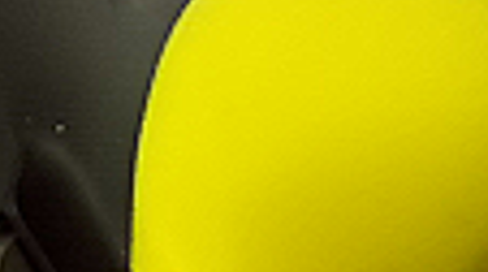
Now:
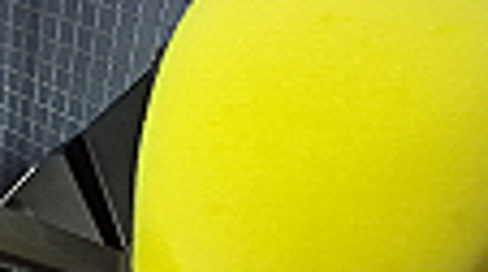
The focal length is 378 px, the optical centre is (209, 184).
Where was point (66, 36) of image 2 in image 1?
out of view
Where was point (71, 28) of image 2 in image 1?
out of view
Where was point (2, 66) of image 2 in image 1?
out of view
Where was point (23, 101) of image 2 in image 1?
out of view
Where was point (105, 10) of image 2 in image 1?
out of view
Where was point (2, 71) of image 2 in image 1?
out of view
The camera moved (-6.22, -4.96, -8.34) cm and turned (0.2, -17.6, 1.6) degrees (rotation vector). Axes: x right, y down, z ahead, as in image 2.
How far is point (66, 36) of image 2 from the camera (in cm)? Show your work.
Match in image 1: out of view, so can't triangulate
Depth by eye ~ 84.3 cm
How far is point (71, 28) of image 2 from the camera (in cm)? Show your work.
Match in image 1: out of view, so can't triangulate
Depth by eye ~ 83.3 cm
